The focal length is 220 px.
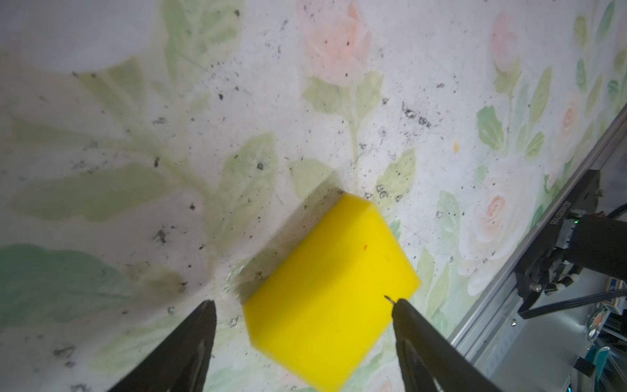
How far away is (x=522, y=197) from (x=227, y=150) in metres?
0.31

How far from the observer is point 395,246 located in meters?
0.13

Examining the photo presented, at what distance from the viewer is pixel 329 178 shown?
13.0 centimetres

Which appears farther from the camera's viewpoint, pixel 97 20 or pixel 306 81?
pixel 306 81

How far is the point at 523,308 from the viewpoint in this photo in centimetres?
27.8

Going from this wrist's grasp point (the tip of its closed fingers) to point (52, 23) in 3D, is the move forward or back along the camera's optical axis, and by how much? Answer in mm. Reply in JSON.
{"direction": "back", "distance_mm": 22}

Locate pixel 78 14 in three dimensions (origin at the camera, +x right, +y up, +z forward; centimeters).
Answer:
(-7.8, 5.6, 7.5)

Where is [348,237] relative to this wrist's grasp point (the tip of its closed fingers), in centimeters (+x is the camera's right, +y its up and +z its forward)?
(2.1, 2.8, 1.6)

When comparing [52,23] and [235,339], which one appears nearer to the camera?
[52,23]

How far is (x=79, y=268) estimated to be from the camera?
8.8cm

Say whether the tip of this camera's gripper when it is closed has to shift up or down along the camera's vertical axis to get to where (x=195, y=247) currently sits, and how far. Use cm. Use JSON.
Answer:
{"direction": "up", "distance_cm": 2.5}

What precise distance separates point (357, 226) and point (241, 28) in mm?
101

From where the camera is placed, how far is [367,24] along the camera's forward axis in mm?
123

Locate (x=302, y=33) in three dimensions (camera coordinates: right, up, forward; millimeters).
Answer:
(-2, 72, 108)

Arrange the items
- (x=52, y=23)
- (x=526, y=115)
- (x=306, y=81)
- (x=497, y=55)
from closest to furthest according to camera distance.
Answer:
1. (x=52, y=23)
2. (x=306, y=81)
3. (x=497, y=55)
4. (x=526, y=115)

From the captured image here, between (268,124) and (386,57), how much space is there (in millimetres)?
83

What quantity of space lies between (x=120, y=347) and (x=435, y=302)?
231 millimetres

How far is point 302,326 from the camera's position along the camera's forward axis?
0.11 meters

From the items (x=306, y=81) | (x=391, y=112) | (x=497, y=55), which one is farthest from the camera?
(x=497, y=55)

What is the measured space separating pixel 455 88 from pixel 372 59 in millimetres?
81

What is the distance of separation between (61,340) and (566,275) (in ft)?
1.74

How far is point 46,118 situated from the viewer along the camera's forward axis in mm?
76

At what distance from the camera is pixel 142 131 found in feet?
0.29

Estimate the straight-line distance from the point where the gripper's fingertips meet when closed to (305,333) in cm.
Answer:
2.3

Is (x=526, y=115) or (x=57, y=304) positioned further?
(x=526, y=115)

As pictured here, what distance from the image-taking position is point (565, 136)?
262 mm

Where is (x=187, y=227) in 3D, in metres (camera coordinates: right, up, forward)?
(-0.055, -0.017, 0.102)
